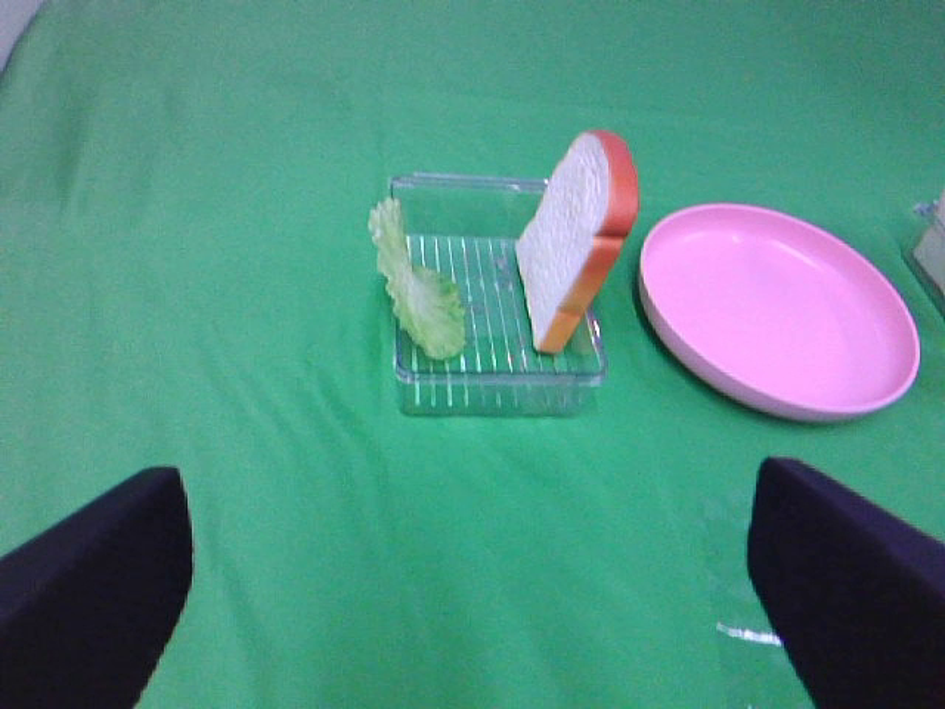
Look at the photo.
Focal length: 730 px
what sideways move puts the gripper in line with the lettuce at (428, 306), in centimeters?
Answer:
2.3 centimeters to the left
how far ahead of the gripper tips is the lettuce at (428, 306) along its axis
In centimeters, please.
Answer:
about 38.5 centimeters
